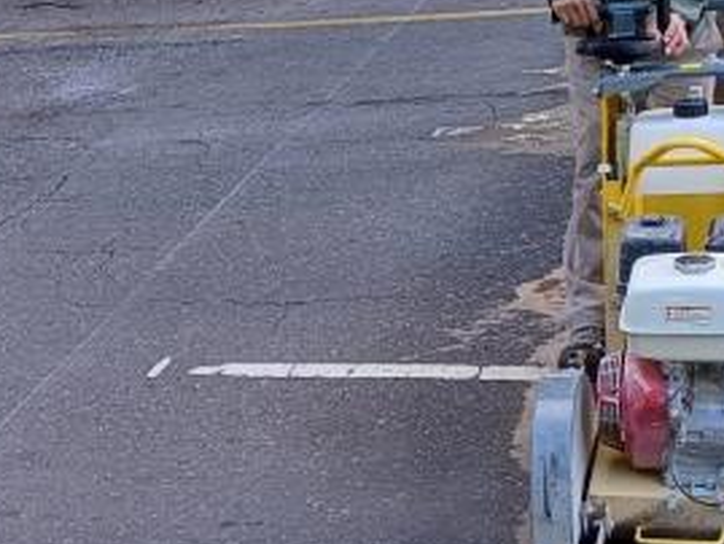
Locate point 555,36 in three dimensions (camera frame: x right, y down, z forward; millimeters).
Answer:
(988, -1204, 10280)

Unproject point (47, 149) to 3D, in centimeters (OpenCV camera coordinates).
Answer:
(-143, -56, 905)

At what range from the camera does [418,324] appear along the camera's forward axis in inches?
254

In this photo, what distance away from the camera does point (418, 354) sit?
6.18m

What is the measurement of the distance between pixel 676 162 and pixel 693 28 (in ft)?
2.54

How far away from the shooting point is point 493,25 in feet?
35.4

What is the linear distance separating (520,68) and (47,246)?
300 centimetres

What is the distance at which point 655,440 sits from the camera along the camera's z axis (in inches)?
181

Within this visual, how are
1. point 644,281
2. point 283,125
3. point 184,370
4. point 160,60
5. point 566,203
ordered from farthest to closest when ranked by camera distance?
point 160,60
point 283,125
point 566,203
point 184,370
point 644,281

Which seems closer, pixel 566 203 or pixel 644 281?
pixel 644 281

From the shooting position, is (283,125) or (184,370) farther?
(283,125)

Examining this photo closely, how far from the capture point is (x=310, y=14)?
38.0 ft

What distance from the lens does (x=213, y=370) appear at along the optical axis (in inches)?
242

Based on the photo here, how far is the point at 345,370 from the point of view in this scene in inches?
239

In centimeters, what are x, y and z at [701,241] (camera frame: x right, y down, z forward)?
(82, -8, 491)

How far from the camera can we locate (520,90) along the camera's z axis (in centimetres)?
924

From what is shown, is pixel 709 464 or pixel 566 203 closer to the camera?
pixel 709 464

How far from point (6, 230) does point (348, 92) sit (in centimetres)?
227

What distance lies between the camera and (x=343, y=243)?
288 inches

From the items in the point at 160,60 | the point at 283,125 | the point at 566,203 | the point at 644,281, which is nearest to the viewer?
the point at 644,281

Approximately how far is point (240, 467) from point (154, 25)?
265 inches

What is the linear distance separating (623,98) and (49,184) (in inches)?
144

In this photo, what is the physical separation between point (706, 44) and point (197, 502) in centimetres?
223
